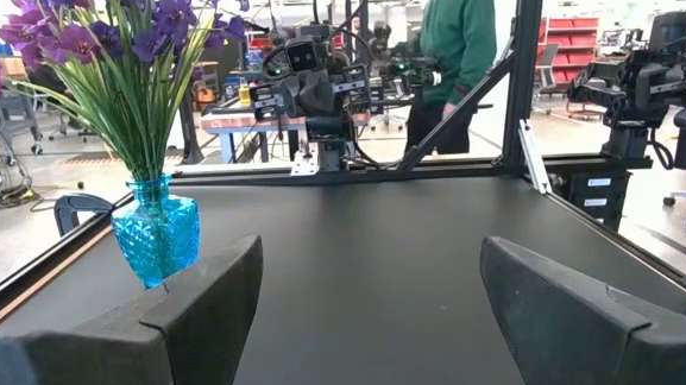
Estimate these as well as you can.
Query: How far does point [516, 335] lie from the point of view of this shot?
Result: 3.5 inches
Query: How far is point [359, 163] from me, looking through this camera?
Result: 30.7 inches
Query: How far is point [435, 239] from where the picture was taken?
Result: 20.7 inches
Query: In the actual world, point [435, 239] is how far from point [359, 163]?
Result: 11.7 inches
